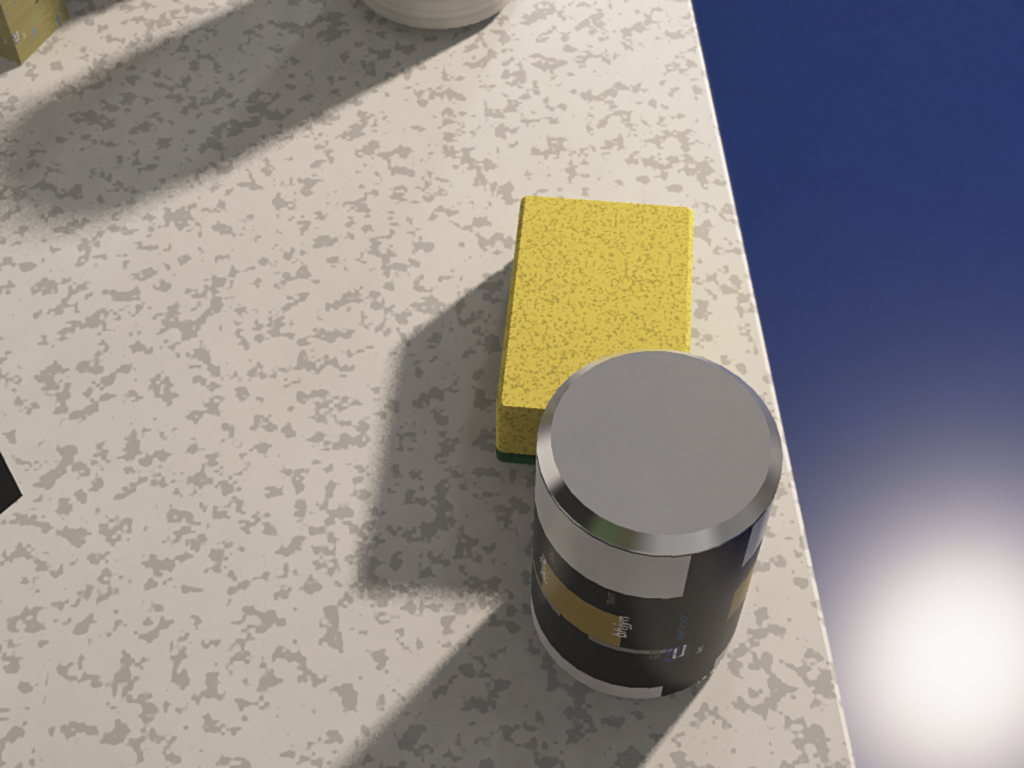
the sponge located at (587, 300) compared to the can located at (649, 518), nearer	The can
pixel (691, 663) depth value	48.3 cm
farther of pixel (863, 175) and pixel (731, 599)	Pixel (863, 175)
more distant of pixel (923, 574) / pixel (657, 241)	Pixel (923, 574)
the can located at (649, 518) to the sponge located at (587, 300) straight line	15.9 cm
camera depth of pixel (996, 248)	181.7 cm
